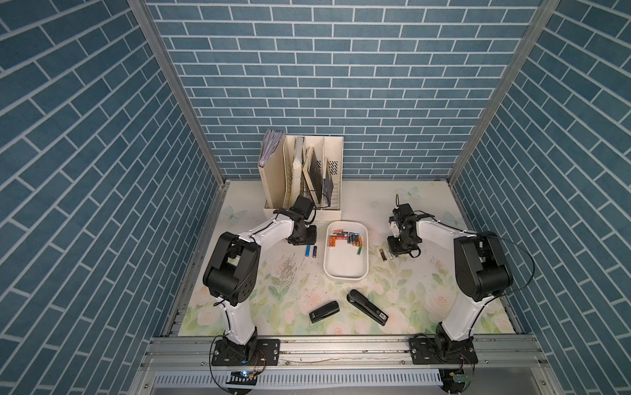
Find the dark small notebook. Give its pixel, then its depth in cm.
(329, 185), 118.8 cm
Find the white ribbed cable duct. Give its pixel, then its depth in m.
(216, 378), 0.715 m
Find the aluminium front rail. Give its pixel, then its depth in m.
(158, 354), 0.763 m
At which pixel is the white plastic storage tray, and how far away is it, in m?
(347, 264), 0.946 m
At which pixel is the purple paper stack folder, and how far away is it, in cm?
(272, 139), 95.8 cm
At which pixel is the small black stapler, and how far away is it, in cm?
(322, 312), 79.5 cm
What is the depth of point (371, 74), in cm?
87.4
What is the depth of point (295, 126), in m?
1.036
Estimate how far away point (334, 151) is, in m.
1.072
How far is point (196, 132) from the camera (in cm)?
102.8
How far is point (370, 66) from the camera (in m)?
0.848
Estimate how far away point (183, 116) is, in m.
0.958
